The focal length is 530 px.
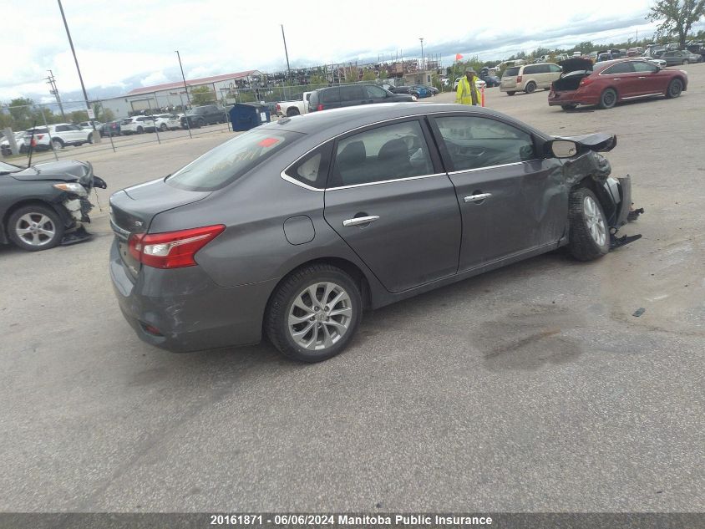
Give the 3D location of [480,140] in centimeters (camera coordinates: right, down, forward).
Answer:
(105, -102, 440)

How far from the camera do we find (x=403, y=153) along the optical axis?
3.98 m

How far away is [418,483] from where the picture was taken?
2.53 m

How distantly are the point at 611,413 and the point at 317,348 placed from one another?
1828mm

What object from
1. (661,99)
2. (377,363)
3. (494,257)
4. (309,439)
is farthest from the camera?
(661,99)

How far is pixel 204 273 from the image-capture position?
318 cm

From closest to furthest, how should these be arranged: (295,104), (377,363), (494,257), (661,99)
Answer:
(377,363)
(494,257)
(661,99)
(295,104)

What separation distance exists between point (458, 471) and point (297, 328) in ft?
4.75

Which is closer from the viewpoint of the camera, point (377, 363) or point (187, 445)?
point (187, 445)

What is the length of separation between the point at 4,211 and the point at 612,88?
723 inches

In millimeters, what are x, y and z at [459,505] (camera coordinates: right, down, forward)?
(479, 1074, 2387)

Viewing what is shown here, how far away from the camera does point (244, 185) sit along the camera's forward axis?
11.2 feet

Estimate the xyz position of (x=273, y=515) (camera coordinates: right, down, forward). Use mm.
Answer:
(-357, 1132, 2416)

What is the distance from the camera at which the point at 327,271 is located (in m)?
3.55

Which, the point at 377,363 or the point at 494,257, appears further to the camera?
the point at 494,257

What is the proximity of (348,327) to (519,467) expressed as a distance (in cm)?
155

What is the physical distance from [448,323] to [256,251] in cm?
168

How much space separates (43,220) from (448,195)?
589cm

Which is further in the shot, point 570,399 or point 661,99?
point 661,99

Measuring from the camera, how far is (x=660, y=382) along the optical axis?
314cm

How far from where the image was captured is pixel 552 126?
15.2m

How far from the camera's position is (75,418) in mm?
3305

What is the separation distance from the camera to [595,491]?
2394 millimetres
